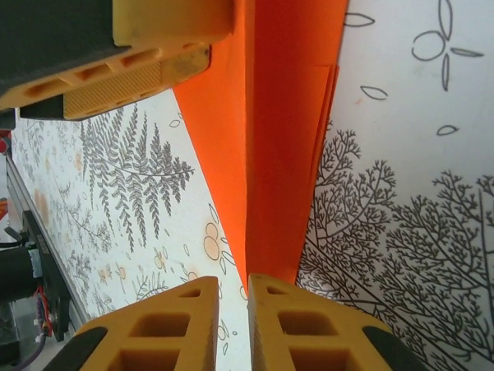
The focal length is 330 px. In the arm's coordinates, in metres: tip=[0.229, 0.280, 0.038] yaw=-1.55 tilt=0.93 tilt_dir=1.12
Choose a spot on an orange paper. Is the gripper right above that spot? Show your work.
Orange paper: at (256, 111)
Where the gripper would land: (283, 272)
Offset right in the picture: about -0.007 m
Offset up in the picture: about 0.053 m
Picture right, in the arm's axes = (cos(yaw), sin(yaw)) = (cos(-1.55), sin(-1.55)) = (0.021, -1.000)
Picture up, in the arm's axes = (-sin(yaw), cos(yaw)) = (1.000, 0.021)
Move = offset right * picture right + offset up * picture up = -0.007 * (0.021, -1.000) + 0.053 * (1.000, 0.021) = (0.053, 0.008) m
Goal = tip + move = (0.229, 0.280) + (0.053, 0.008) = (0.282, 0.288) m
Length of the move = sqrt(0.053^2 + 0.008^2) = 0.054 m
Lined up (within 0.02 m)? 0.054 >= 0.02, so no
